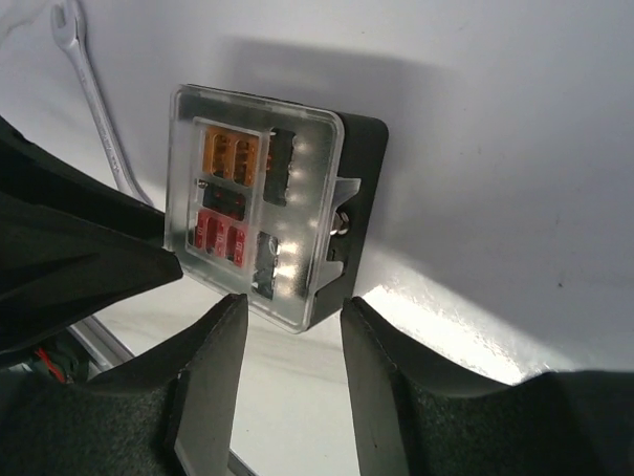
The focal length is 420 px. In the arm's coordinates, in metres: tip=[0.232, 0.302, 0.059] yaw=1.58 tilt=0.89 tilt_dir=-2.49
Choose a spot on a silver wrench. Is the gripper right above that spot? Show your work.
Silver wrench: at (69, 26)
Spot straight below the gripper: (309, 292)
Offset right in the image ≈ -0.209 m
Offset up in the image ≈ 0.139 m
Image right, in the arm's axes = (cos(yaw), sin(yaw)) = (cos(1.58), sin(1.58)) = (-0.009, 1.000)
Image up, in the arm's axes = (-sin(yaw), cos(yaw)) = (-1.000, -0.009)
Move = offset right × image right + offset up × image up = -0.209 × (-0.009, 1.000) + 0.139 × (-1.000, -0.009) = (-0.137, -0.210) m
Goal = tip + move = (0.232, 0.302) + (-0.137, -0.210) = (0.095, 0.092) m
Distance to move = √((-0.137)² + (-0.210)²) = 0.251 m
Lined up (within 0.02 m)? 0.251 ≥ 0.02, so no
